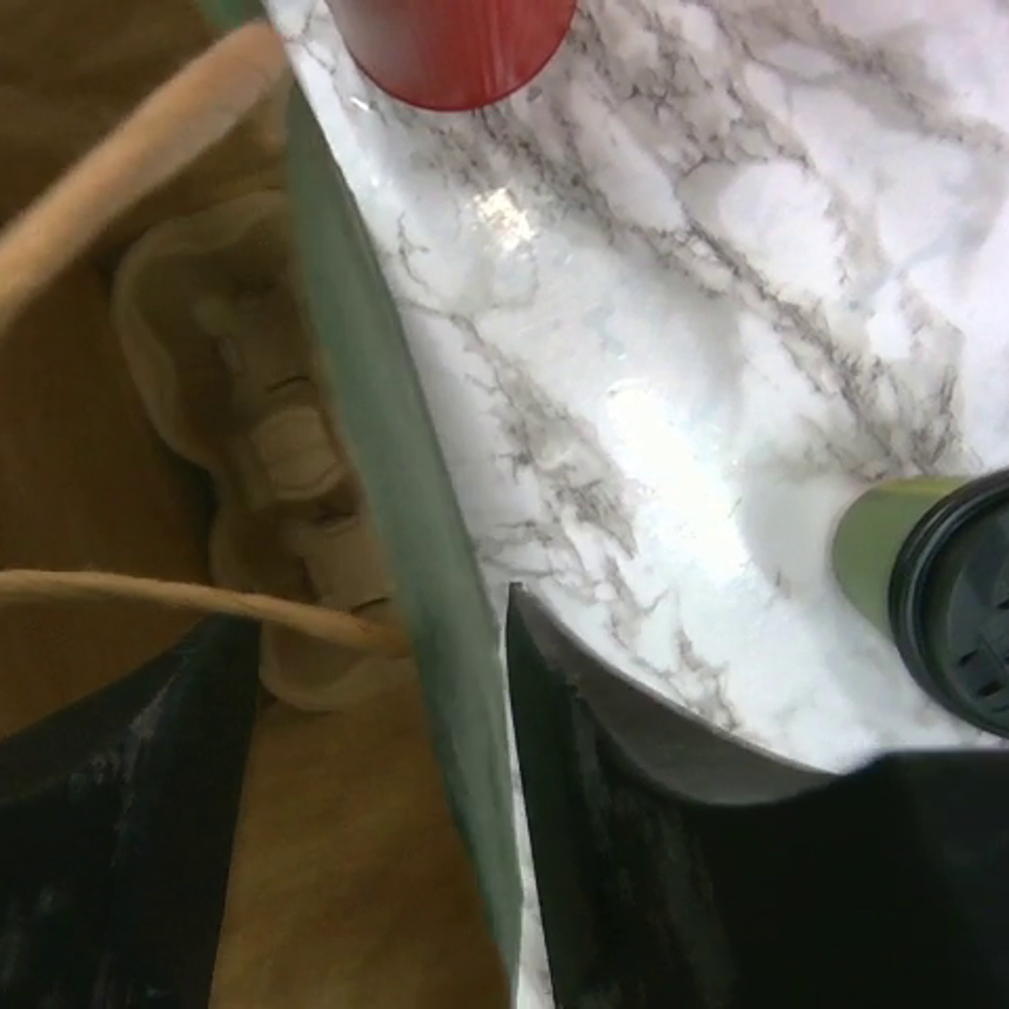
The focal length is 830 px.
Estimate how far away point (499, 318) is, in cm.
37.0
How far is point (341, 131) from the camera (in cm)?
36.8
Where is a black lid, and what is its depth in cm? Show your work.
Pixel: (986, 583)
Opposite edges: (985, 478), (985, 728)
Span in pixels = 728 − 478 = 250 px
Physical span ≈ 7.9 cm
Depth = focal length × physical span / span in pixels = 830 × 7.9 / 250 = 26.2 cm
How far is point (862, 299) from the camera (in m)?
0.350
